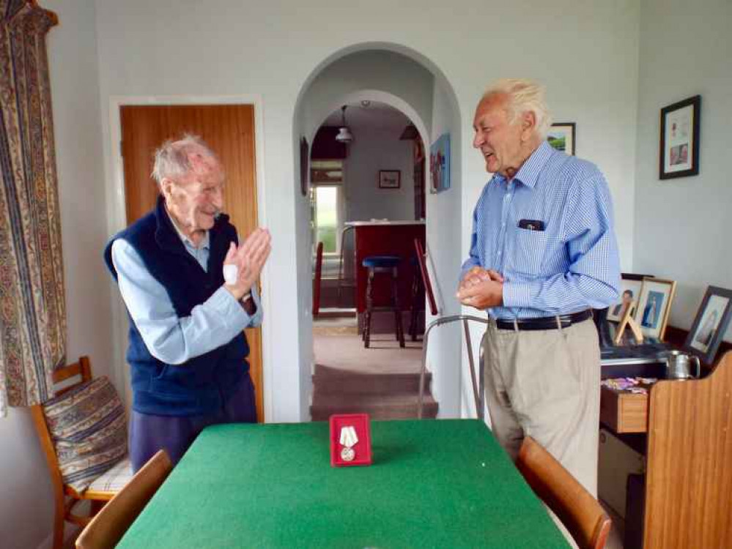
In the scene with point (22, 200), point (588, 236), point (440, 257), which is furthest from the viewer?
point (440, 257)

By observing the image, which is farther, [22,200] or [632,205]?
[632,205]

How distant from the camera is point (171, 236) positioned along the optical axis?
1.49 meters

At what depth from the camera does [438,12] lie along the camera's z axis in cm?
287

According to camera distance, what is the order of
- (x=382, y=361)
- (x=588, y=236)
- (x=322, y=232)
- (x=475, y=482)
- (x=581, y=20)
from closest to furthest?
(x=475, y=482)
(x=588, y=236)
(x=581, y=20)
(x=382, y=361)
(x=322, y=232)

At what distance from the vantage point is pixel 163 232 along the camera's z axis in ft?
4.84

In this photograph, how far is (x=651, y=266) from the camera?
2.75 metres

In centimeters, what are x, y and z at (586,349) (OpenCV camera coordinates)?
(65, 22, 162)

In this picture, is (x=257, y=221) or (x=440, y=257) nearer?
(x=257, y=221)

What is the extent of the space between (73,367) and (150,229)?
4.36ft

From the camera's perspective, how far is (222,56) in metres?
2.90

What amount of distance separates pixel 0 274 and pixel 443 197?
2.53 meters

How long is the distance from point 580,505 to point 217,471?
78cm

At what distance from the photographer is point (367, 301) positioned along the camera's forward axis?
5.68 meters

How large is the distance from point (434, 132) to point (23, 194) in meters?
2.77

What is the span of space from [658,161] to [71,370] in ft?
9.63

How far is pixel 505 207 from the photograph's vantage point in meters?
1.71

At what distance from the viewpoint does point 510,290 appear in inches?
61.6

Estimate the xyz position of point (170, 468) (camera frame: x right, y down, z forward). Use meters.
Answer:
(-0.50, 0.49, 1.39)

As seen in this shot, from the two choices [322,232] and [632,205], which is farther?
[322,232]

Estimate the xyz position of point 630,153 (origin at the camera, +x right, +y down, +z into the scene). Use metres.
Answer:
(1.41, -0.65, 2.93)

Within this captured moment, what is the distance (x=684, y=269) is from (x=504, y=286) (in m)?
1.37

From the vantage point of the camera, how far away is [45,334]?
2.12 metres
